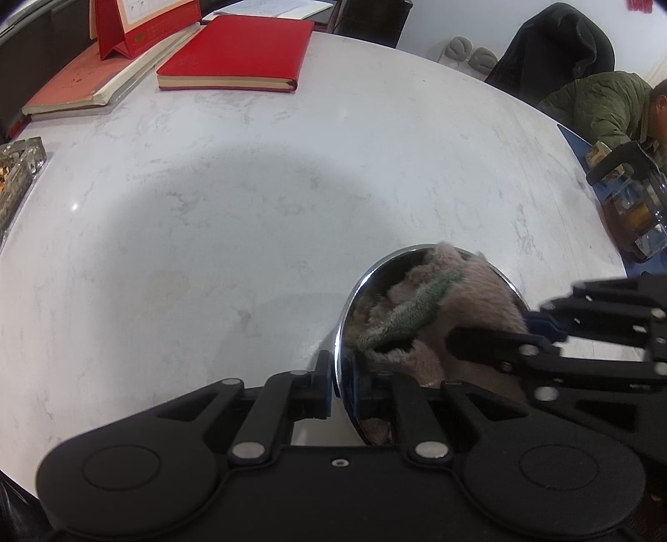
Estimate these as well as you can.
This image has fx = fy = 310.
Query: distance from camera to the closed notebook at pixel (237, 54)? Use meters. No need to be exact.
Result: Roughly 0.30 meters from the viewpoint.
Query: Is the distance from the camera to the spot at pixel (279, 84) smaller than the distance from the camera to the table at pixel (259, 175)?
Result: no
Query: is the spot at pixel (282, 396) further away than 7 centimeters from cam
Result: yes
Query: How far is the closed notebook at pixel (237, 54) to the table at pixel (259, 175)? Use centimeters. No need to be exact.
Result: ~22 centimeters
